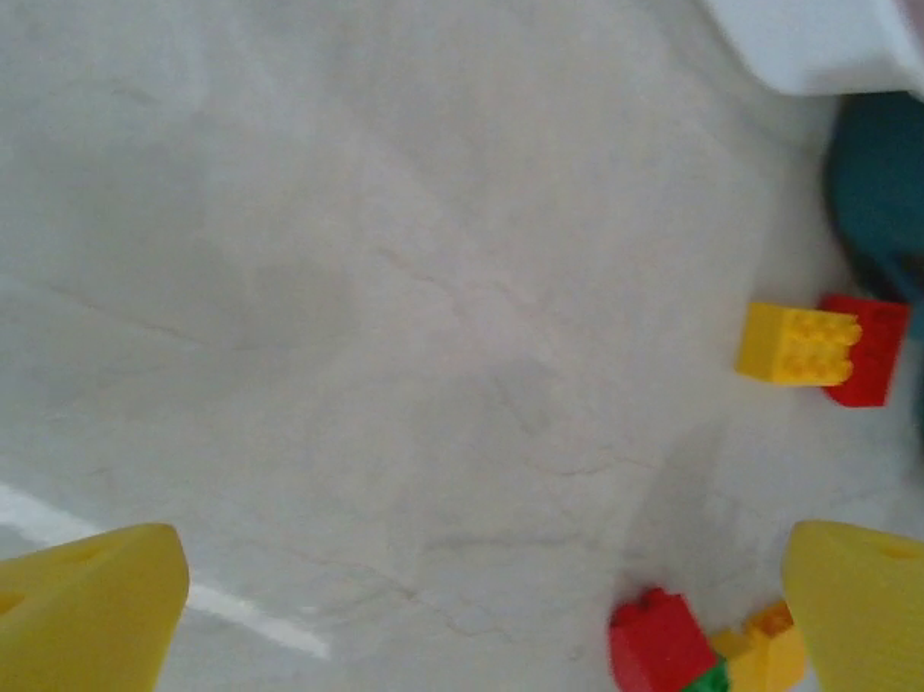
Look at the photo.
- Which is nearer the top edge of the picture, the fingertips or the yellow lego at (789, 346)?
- The yellow lego at (789, 346)
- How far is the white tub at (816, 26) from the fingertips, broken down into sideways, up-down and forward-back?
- Right: 10.3 cm; up: 7.6 cm; forward: 13.6 cm
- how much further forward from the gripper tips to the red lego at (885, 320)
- 16.9 cm
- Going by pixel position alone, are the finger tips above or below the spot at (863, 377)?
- Below
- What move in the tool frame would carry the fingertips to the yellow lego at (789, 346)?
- Right: 12.4 cm; down: 3.8 cm; forward: 14.2 cm
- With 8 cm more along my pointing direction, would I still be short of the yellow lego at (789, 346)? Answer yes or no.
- Yes
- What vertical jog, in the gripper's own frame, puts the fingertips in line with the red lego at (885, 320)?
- Down: 3.9 cm
